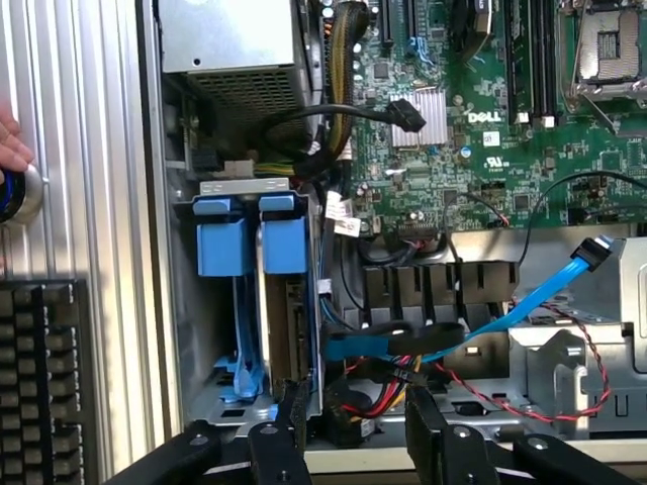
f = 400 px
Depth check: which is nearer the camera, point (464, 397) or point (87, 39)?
point (464, 397)

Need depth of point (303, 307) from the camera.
204 mm

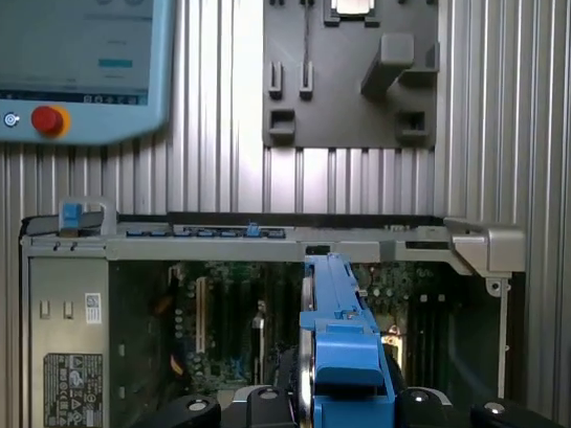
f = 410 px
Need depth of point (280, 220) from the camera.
485 mm

